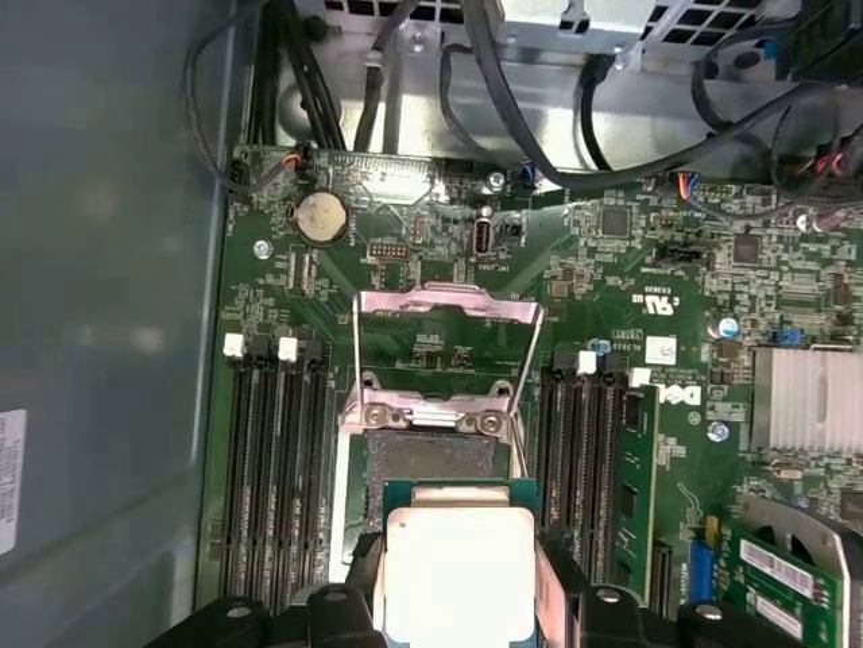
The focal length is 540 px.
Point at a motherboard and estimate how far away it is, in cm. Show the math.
Location: (634, 392)
Opposite edges: (213, 375), (838, 409)
Size in the image = sqrt((838 - 213)^2 + (409 - 375)^2) = 626 px
True size: about 25.5 cm
Depth = focal length * true size / size in the image = 540 * 25.5 / 626 = 22.0 cm
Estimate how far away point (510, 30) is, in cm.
15.0
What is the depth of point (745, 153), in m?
0.239
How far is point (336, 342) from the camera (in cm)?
22.1
